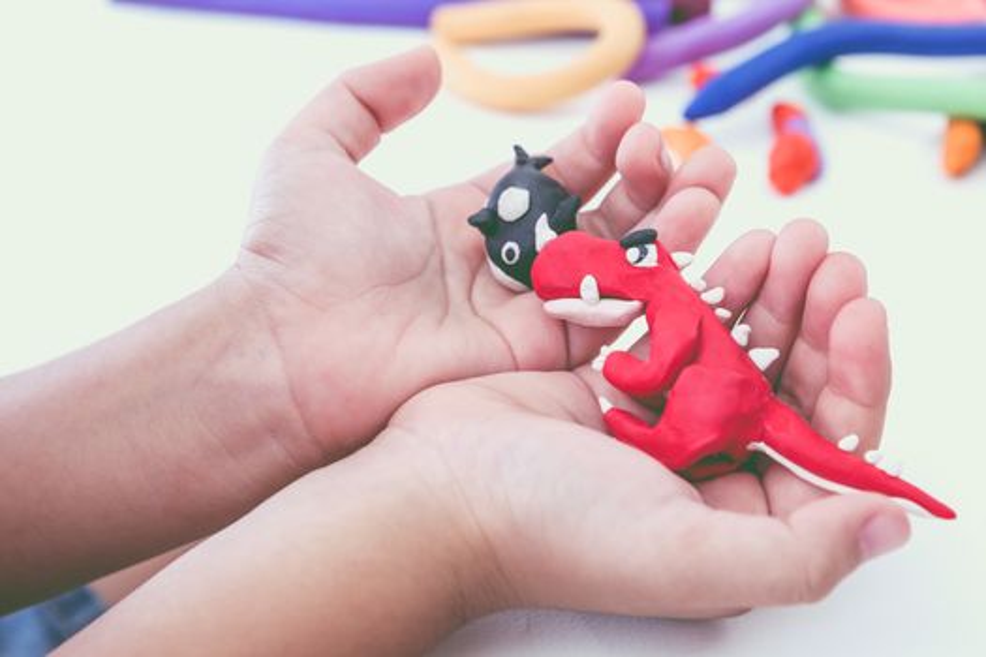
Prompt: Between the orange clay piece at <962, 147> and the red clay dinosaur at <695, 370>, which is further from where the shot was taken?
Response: Looks like the orange clay piece.

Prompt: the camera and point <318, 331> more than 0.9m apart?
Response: No

